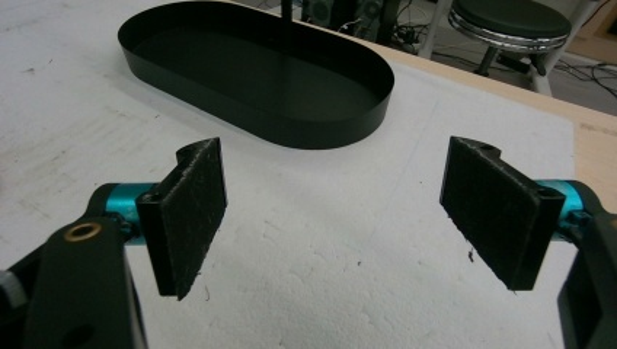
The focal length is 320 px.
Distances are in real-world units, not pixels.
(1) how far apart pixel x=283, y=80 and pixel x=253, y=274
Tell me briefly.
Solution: Close to 0.213 meters.
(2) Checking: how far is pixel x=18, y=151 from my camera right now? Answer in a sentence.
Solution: It's 0.239 meters away.
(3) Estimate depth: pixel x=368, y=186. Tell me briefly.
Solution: Somewhere near 0.234 meters.
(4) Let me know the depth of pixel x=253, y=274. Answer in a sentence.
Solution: Pixel x=253, y=274 sits about 0.182 meters away.
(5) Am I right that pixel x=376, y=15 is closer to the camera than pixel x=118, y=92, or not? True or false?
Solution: False.
